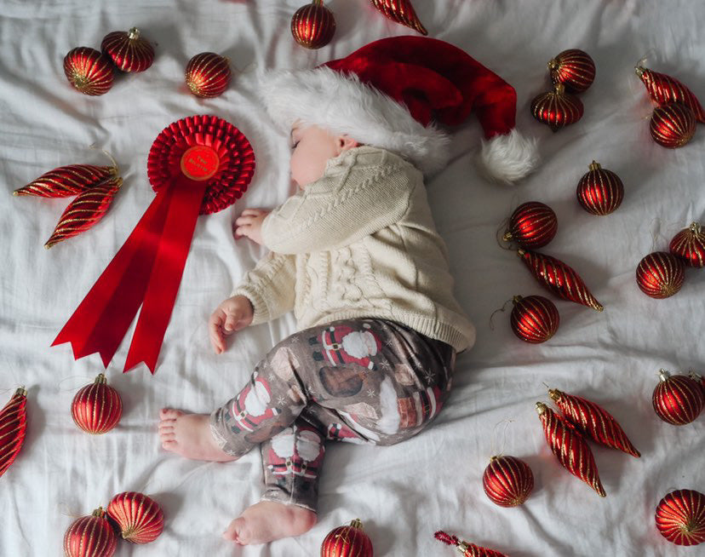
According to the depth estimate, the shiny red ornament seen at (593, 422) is 114 centimetres from the camera.
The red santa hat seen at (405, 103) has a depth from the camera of 122 centimetres.
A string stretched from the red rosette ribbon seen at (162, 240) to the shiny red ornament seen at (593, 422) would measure 52 centimetres.
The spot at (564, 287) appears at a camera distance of 122 centimetres.
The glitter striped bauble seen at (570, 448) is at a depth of 112 centimetres.
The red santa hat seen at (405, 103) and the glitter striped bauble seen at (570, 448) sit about 42 centimetres from each other.
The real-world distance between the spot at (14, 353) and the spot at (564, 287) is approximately 61 centimetres.
